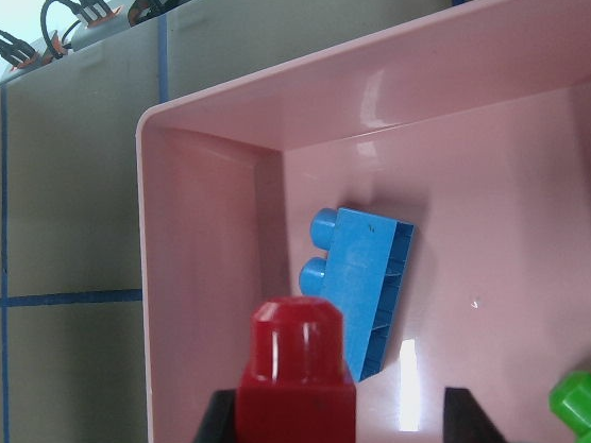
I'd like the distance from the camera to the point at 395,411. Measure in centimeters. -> 29.6 centimeters.
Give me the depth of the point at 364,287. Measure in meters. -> 0.279 meters.
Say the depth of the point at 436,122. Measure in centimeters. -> 29.3 centimeters.
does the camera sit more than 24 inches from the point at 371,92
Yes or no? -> No.
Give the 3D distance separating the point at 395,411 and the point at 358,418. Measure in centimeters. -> 2.6 centimeters.
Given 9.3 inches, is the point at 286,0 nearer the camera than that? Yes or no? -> No.
